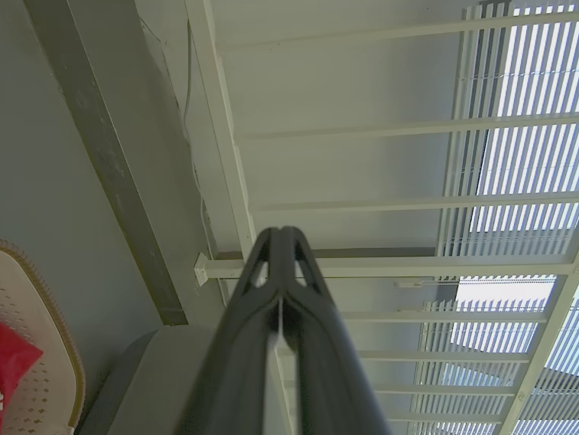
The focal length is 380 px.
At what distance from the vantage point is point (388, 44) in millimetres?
901

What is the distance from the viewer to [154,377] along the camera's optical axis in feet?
2.136

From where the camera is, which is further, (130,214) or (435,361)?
(435,361)

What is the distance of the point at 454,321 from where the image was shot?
116.5cm

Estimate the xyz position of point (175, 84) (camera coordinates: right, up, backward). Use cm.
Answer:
(-29.6, 34.7, -95.4)

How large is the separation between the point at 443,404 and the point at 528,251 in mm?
683

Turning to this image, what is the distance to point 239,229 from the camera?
3.112ft

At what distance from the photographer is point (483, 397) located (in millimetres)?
1334

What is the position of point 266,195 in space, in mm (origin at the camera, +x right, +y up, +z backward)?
(-72, 69, -1173)

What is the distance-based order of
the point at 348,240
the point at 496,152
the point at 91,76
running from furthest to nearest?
the point at 348,240
the point at 496,152
the point at 91,76

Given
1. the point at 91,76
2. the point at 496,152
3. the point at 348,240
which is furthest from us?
the point at 348,240

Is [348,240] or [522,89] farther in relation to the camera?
[348,240]

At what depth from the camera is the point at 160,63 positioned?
2.904 ft

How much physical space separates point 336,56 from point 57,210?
71.4 centimetres

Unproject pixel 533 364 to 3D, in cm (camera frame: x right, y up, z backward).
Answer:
(75.7, -45.8, -117.6)

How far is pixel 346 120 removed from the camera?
1031 mm

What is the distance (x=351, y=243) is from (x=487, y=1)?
72.3 cm

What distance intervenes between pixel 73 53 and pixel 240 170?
41.0cm

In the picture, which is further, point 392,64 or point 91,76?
point 392,64

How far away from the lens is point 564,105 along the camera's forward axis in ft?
2.796

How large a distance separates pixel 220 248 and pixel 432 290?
2.250ft

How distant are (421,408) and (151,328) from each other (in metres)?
1.066

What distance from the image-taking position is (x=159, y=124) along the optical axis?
862mm
